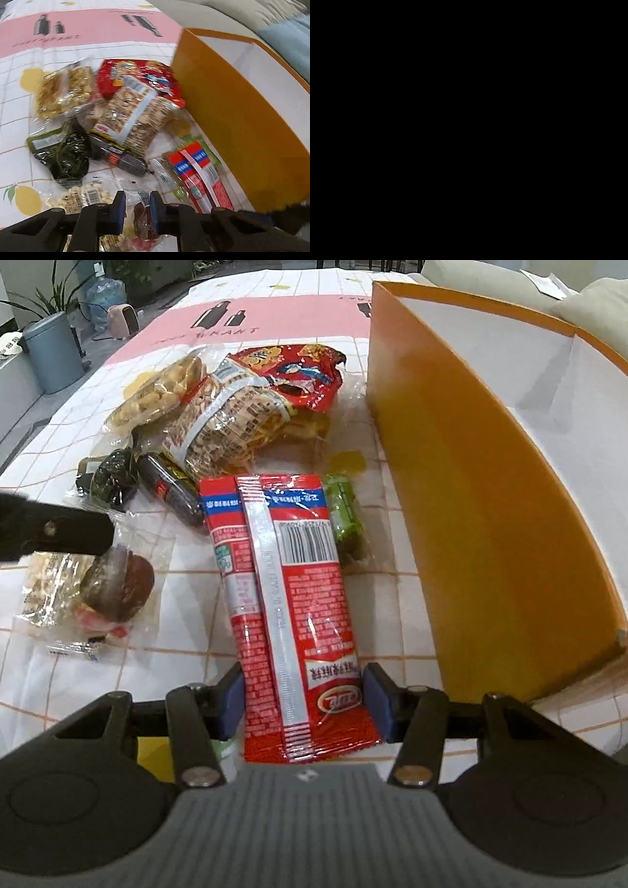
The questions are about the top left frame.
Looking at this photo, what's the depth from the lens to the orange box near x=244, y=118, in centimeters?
Approximately 22.1 cm.

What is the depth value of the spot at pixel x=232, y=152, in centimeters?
Approximately 24.6 cm.

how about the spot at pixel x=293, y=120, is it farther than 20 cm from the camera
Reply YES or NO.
YES.

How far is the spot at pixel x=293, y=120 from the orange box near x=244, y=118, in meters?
Approximately 0.169 m.

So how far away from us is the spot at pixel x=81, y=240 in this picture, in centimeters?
Approximately 6.3 cm.

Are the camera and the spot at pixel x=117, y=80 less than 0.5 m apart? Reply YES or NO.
YES.

